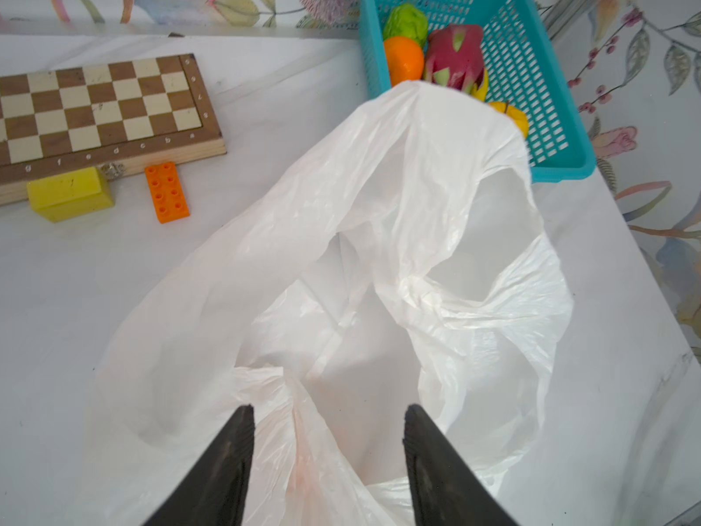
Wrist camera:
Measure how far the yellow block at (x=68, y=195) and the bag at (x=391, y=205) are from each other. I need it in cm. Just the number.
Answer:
31.5
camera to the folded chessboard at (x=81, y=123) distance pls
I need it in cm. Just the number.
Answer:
28.8
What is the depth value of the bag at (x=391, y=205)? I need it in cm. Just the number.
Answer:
18.1
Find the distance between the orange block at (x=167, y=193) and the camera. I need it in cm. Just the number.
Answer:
31.4
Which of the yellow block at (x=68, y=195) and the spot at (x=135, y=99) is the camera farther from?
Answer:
spot at (x=135, y=99)
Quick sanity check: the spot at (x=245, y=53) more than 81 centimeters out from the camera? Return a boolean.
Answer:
false
